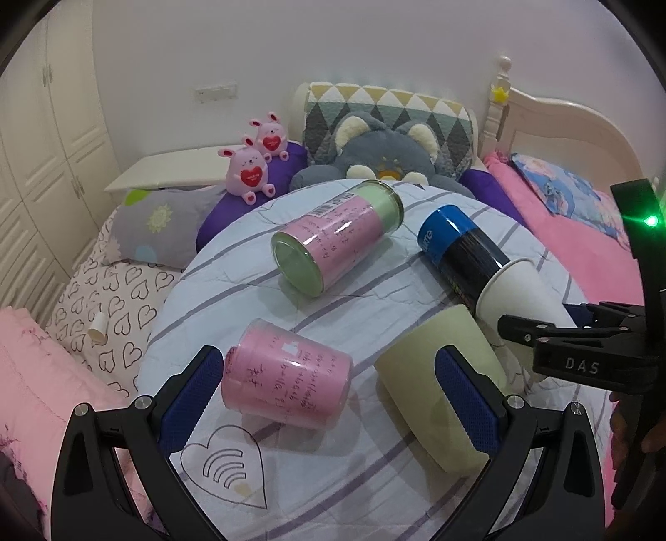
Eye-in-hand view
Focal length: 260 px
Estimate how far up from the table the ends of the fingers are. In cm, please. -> about 6.9 cm
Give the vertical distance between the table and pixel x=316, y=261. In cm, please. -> about 5.0 cm
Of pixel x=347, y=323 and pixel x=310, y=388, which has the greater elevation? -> pixel x=310, y=388
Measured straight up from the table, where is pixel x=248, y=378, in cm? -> about 5.8 cm
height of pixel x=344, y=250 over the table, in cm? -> about 4.4 cm
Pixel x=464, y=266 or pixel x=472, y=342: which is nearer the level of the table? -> pixel x=464, y=266
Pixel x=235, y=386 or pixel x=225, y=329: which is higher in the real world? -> pixel x=235, y=386
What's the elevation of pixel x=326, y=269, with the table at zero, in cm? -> about 4.1 cm
